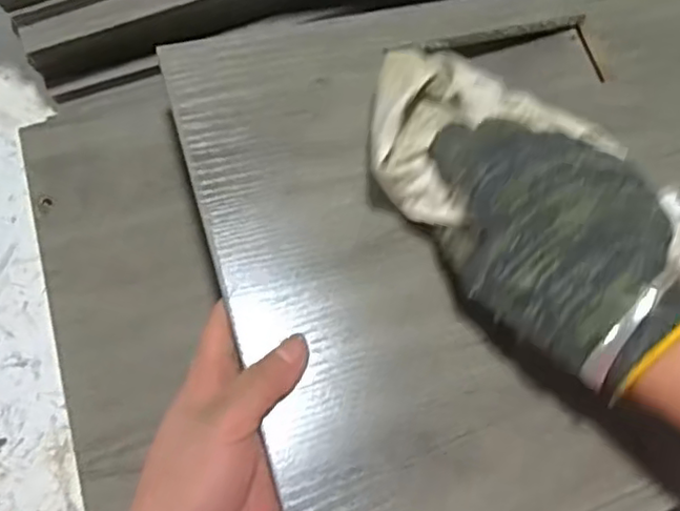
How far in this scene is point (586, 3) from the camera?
41.2 centimetres

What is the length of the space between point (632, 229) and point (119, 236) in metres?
0.280

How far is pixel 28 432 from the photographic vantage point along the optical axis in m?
0.428

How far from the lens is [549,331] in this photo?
286 millimetres

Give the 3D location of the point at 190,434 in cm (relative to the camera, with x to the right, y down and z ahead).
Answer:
(-5.9, 7.1, 27.8)

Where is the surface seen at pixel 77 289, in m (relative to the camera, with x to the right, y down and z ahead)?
(-0.150, 0.019, 0.399)

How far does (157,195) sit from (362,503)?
0.704 feet

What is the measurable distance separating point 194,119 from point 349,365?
0.479 feet

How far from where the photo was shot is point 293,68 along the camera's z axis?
36.5cm

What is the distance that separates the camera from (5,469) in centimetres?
42.4

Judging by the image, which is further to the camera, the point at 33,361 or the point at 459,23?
the point at 33,361

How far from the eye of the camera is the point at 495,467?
1.054 feet

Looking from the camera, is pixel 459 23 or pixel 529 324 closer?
pixel 529 324

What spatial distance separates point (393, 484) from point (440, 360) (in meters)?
0.061

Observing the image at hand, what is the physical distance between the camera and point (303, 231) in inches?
13.42

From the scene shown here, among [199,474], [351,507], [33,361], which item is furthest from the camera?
[33,361]

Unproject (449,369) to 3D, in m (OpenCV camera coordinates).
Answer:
(0.054, 0.055, 0.331)

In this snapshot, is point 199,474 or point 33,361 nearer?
point 199,474

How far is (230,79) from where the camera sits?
0.356m

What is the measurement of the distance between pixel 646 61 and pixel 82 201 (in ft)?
1.165

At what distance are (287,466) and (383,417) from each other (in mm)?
49

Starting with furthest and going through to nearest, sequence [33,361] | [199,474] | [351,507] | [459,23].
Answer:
[33,361], [459,23], [351,507], [199,474]

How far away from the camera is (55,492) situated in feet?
1.375
